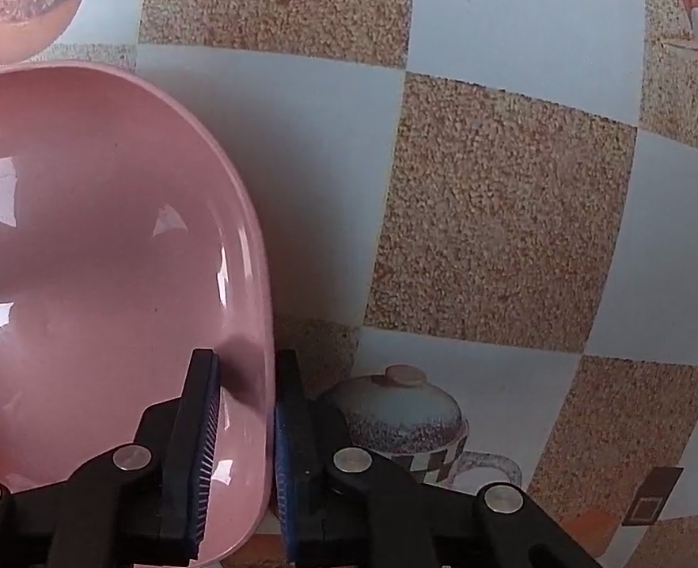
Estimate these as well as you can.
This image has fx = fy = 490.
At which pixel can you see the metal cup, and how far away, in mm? not in the image
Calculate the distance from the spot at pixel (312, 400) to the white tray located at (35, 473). white tray not found
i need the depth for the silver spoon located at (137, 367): silver spoon not found
How far is the pink bowl located at (50, 253) away from the spot at pixel (61, 339)? 20 mm
Give me the depth of the table located at (501, 15). 74 mm
Give an estimate of the distance between the spot at pixel (72, 17) and the spot at pixel (41, 47). 9 mm
